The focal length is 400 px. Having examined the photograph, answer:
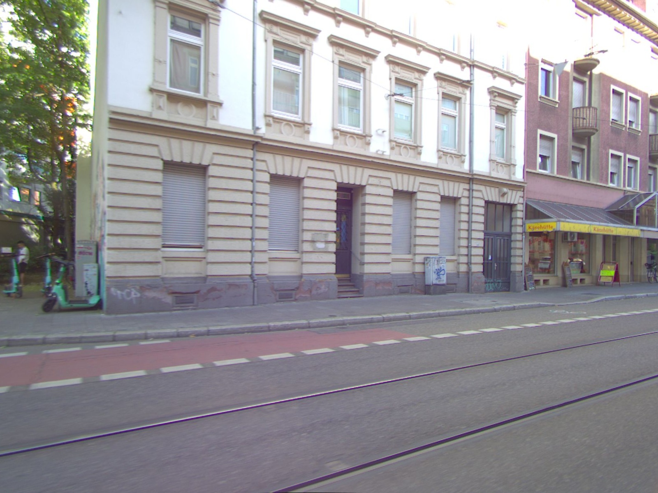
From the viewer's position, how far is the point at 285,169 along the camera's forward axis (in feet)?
37.9

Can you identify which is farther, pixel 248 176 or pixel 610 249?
pixel 610 249

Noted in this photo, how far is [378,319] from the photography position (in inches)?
382

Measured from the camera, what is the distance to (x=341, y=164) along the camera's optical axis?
1265 centimetres

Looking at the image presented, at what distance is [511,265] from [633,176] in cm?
1185

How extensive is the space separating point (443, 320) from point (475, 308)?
2570mm

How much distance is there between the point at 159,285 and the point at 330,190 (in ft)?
18.5

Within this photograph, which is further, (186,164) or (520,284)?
(520,284)

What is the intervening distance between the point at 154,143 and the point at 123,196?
4.70ft

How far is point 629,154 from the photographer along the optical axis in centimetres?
2296

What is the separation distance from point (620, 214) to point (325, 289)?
19.0m

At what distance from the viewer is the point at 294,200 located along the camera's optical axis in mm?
12080

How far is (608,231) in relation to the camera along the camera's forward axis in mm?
18638

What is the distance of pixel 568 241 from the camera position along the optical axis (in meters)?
20.1

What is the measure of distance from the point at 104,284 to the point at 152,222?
172cm

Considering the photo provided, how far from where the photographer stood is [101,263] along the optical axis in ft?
30.0

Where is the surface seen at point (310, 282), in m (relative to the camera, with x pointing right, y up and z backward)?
(-0.57, -1.01, -11.99)

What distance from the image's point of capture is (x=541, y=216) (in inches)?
663

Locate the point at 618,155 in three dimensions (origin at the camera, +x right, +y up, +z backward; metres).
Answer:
(15.43, 4.70, -22.37)

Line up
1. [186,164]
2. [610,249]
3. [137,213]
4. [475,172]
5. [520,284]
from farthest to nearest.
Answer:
[610,249]
[520,284]
[475,172]
[186,164]
[137,213]

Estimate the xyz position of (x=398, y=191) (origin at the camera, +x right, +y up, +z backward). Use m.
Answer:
(2.40, 1.85, -14.29)

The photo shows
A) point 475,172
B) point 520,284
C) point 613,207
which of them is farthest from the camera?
point 613,207

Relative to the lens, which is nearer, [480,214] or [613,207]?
[480,214]
